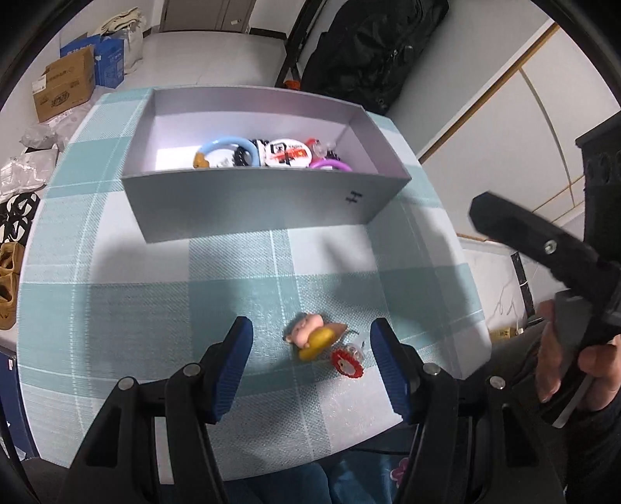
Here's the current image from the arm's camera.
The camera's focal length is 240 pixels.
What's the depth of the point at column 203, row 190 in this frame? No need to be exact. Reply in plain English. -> Somewhere near 4 inches.
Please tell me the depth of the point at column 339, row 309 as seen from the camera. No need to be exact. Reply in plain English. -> Estimated at 6 inches.
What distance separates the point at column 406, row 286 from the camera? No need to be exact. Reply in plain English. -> The camera is 8 inches from the point at column 406, row 286.
